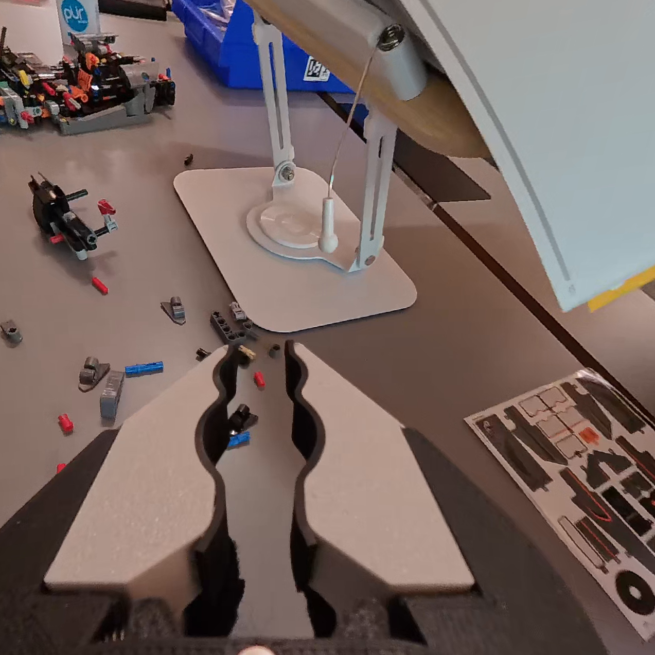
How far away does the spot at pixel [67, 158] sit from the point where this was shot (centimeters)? The distance from the camera to the spot at pixel [67, 158] is 39cm.
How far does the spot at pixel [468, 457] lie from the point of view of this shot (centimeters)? The estimated depth of the spot at pixel [468, 457] from the camera is 29cm.
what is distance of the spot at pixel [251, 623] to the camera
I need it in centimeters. The spot at pixel [251, 623] is at a depth of 18cm.
